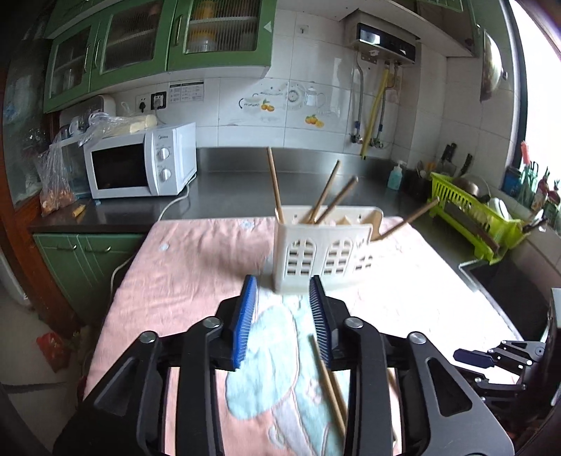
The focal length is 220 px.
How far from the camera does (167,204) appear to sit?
2.192 ft

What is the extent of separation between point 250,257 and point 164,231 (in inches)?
9.86

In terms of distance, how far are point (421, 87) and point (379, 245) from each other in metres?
1.051

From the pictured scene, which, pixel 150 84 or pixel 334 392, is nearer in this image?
pixel 334 392

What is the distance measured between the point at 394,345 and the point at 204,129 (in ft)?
3.593

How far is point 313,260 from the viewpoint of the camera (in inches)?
13.29

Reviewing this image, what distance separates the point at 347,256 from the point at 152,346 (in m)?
0.326

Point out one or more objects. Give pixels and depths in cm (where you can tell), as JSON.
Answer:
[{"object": "chopstick", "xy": [327, 380], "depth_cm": 23.4}, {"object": "holder", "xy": [323, 256], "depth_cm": 33.5}, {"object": "white microwave", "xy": [140, 165], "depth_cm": 62.7}, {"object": "green dish rack", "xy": [470, 218]}]

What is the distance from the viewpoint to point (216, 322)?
0.077 meters

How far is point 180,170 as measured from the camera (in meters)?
0.721

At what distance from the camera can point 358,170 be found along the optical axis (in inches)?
45.39

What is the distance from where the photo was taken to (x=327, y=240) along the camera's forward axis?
1.050 feet

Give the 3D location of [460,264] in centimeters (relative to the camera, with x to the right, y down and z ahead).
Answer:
(56.0, 11.8, 50.2)

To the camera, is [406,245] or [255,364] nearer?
[255,364]

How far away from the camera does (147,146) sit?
58.9cm

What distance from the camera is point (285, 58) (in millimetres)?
809

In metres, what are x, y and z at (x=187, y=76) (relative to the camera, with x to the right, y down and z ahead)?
(-0.407, -0.643, 0.694)

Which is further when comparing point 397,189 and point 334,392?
point 397,189
